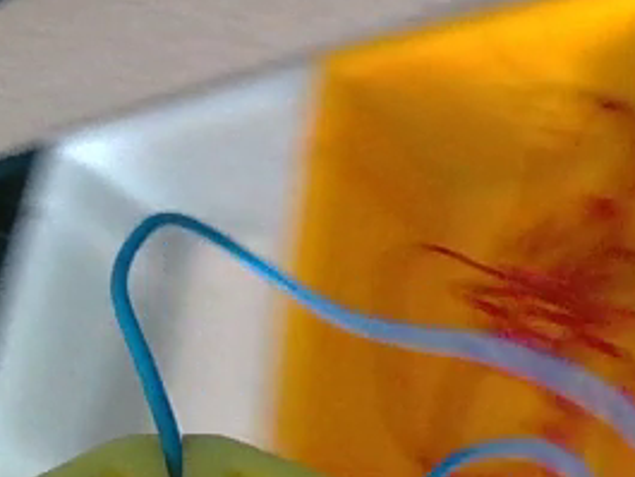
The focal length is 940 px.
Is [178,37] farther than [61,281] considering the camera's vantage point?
Yes

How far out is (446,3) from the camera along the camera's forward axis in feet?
1.262

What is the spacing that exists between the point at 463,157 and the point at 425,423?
0.084 m

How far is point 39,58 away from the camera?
1.797 feet

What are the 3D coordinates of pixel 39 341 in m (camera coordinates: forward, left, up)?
(0.321, 0.096, -0.036)

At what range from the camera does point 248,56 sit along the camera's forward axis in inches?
17.27

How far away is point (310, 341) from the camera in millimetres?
246

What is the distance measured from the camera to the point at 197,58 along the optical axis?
45.9 centimetres

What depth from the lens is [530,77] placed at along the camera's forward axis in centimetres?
27.0

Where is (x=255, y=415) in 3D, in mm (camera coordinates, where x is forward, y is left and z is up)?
(344, 23, -63)

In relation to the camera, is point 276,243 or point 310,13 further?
point 310,13

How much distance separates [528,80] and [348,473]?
118mm

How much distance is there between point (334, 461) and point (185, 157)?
0.135 m

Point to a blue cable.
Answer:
(121, 284)

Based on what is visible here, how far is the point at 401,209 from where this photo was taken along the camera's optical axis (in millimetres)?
299

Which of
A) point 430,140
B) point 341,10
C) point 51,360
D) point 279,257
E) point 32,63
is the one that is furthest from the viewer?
point 32,63

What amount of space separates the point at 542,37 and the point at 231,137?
0.112 meters

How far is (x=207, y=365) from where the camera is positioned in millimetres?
366
